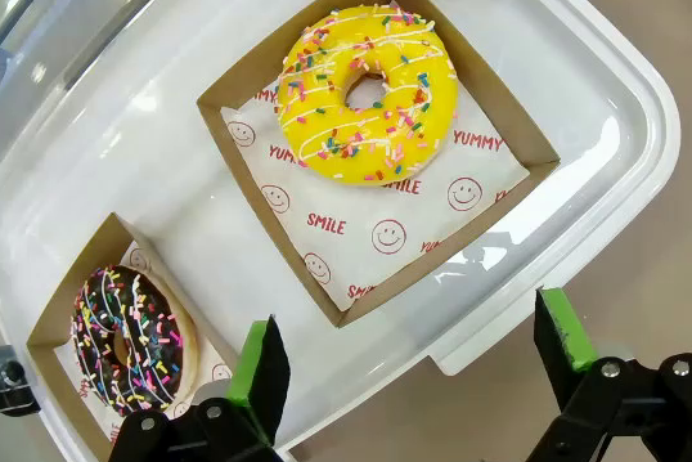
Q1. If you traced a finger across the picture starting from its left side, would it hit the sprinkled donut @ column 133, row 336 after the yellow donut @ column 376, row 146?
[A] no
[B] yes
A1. [A]

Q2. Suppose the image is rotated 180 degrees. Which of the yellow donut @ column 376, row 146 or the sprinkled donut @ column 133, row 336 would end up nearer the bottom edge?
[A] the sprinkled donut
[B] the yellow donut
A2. [B]

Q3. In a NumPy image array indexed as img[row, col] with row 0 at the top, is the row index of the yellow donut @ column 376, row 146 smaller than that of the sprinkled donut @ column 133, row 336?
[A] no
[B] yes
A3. [B]

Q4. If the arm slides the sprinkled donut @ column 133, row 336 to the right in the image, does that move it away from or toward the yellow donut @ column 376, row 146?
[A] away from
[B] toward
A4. [B]

